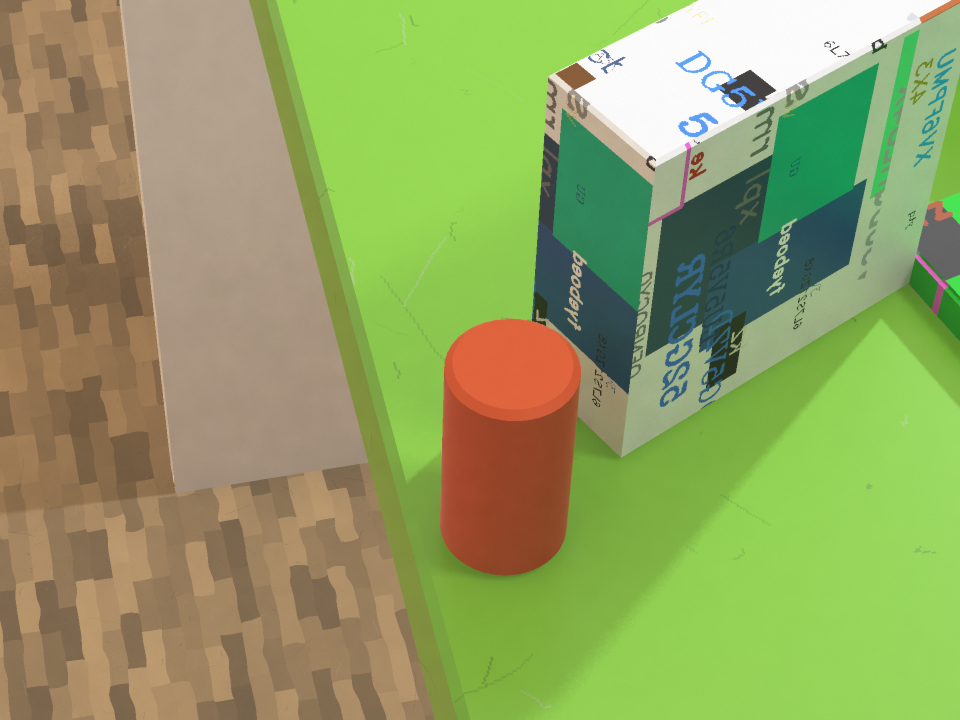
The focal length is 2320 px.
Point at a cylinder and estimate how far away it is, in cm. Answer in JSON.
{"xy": [508, 445], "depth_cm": 40.8}
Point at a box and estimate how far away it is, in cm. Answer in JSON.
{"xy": [734, 192], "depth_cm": 42.1}
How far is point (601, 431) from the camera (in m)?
0.46
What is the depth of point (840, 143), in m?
0.43
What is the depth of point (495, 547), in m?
0.43
